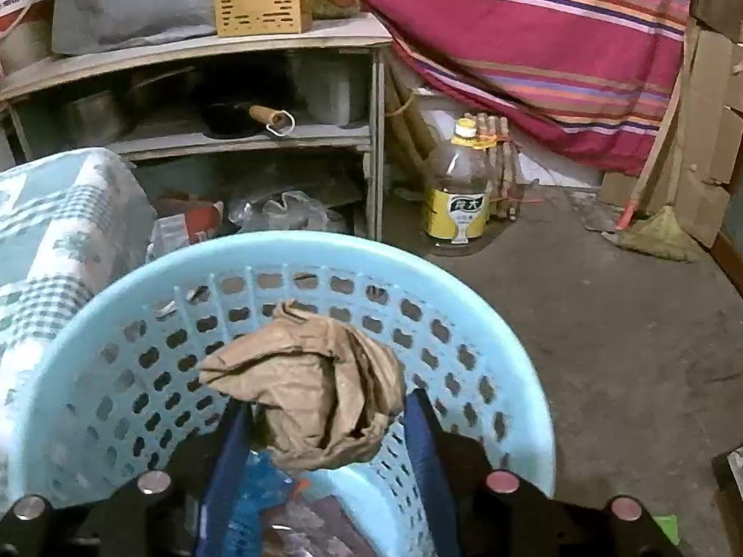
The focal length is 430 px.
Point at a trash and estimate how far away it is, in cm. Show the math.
Pixel: (326, 385)
Edge pixels: (261, 327), (375, 453)
Apparent size = √((375 - 261)² + (453 - 327)²) = 170 px
True size ≈ 4.4 cm
Distance from the camera = focal length × true size / apparent size = 430 × 4.4 / 170 = 11.1 cm
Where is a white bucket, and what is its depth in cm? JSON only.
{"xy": [8, 13], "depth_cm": 65.2}
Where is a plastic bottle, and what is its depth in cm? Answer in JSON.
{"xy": [459, 181], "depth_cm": 96.4}
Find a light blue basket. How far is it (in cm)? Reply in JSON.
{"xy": [118, 395], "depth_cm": 23.8}
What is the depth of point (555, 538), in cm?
5.6
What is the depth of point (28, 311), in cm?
24.6
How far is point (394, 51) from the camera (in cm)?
96.4
